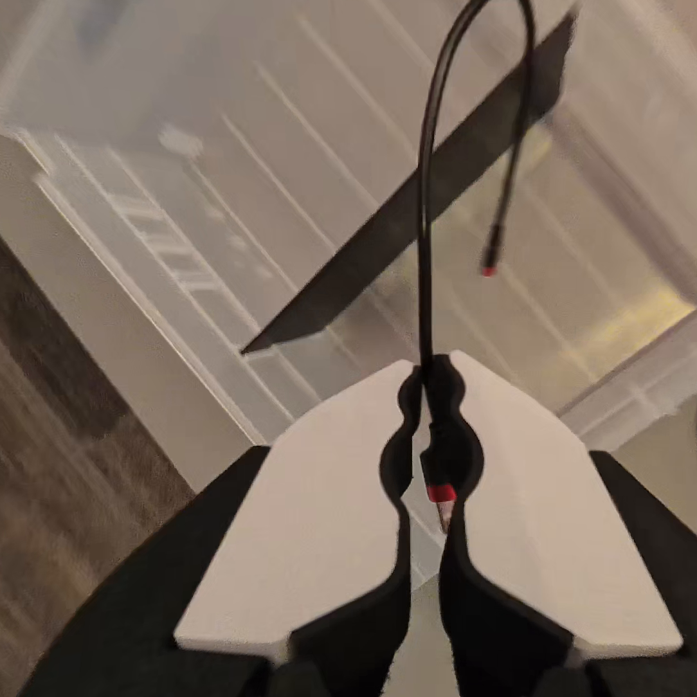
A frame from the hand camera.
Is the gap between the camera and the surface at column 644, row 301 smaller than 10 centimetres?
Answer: No.
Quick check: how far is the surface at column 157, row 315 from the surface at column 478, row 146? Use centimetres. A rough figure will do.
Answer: Roughly 16 centimetres.
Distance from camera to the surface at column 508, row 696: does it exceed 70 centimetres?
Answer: No.
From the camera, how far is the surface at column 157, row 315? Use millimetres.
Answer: Roughly 249 millimetres.
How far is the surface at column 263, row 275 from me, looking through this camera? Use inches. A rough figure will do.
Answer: Roughly 13 inches.
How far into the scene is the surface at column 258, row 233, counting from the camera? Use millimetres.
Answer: Roughly 339 millimetres.
